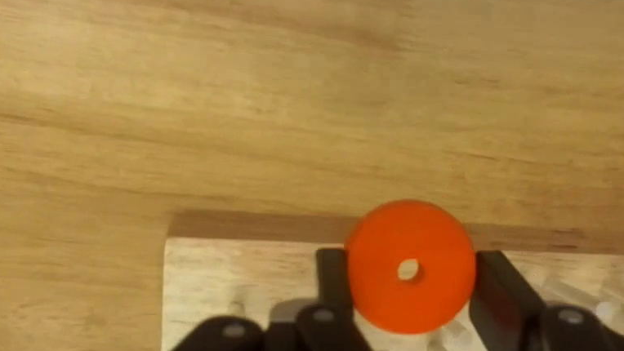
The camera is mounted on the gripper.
The wooden peg rack at (265, 274) — depth? No need to be exact.
9 inches
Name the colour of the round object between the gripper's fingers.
Bright orange-red
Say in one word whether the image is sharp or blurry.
Blurry
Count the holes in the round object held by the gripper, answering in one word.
One
